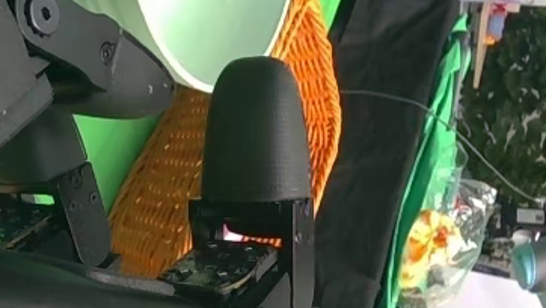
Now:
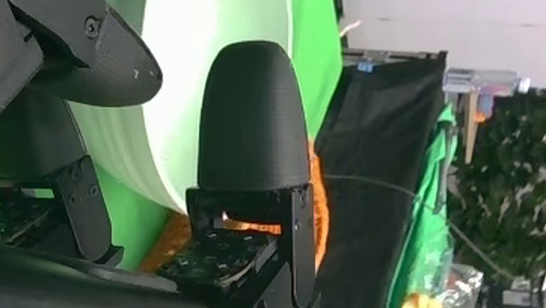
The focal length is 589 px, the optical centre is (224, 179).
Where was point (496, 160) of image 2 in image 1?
[504, 86]
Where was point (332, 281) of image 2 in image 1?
[340, 199]
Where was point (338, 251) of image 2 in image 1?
[346, 169]
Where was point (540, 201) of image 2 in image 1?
out of view
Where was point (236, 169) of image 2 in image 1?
moved
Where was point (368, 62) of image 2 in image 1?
out of view
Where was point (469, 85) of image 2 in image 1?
out of view
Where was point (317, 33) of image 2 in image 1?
out of view
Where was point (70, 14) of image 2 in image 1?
on the gripper
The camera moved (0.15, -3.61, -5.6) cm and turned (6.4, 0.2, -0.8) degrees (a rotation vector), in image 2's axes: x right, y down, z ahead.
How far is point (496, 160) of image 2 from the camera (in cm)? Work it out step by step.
Same point in image 1: (504, 86)
Lens distortion: small
Without the rotation = (504, 86) rotated by (-6.4, -0.2, 0.8) degrees = (499, 156)
Shift in y = 156 - 160 = -4 px, too small to triangulate
Estimated depth ≈ 494.1 cm
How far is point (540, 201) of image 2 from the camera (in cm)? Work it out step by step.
Same point in image 1: out of view, so can't triangulate
Estimated depth ≈ 471.6 cm
